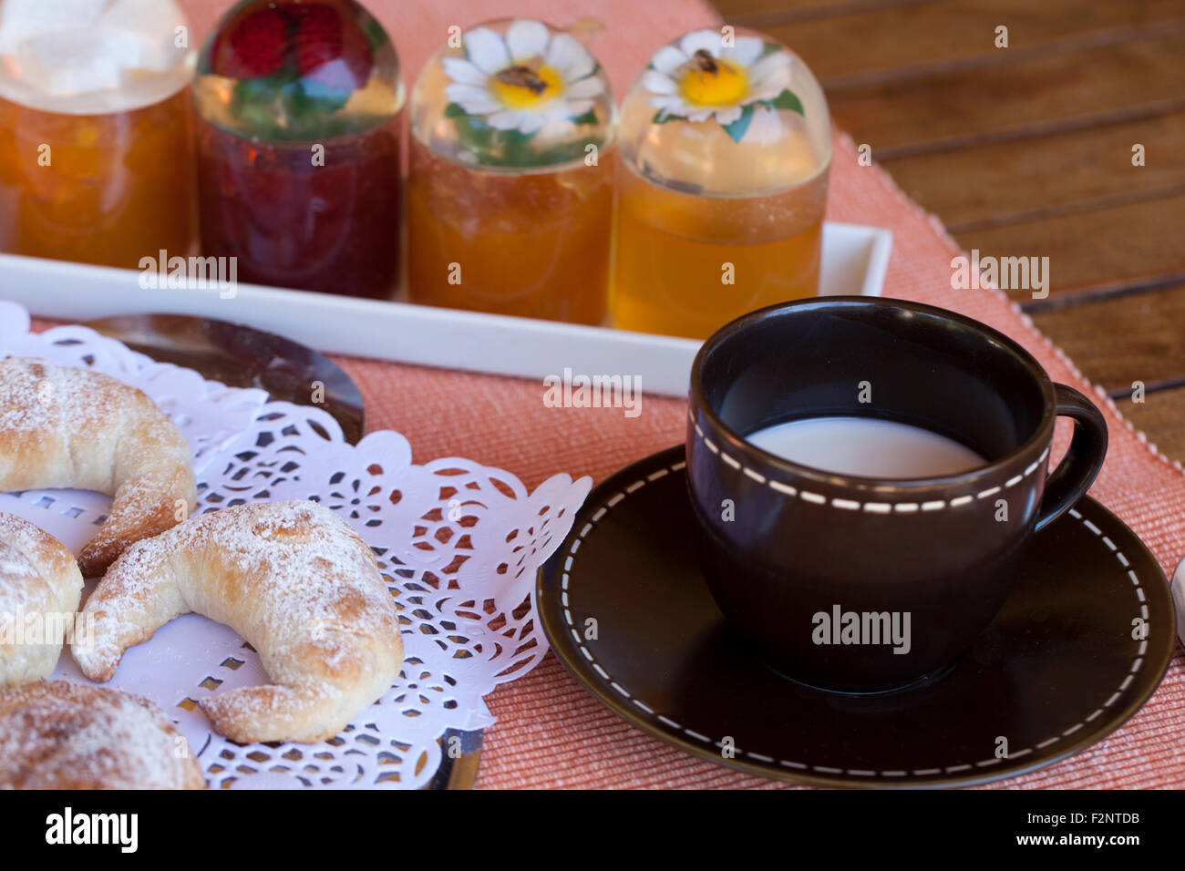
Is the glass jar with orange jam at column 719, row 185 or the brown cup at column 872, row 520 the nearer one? the brown cup
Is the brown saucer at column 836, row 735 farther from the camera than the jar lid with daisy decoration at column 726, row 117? no
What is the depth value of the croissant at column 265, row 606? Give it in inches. 20.7 in
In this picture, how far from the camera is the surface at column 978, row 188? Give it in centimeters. 83.6 cm
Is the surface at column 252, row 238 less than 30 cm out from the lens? no
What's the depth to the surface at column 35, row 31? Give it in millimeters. 686 mm
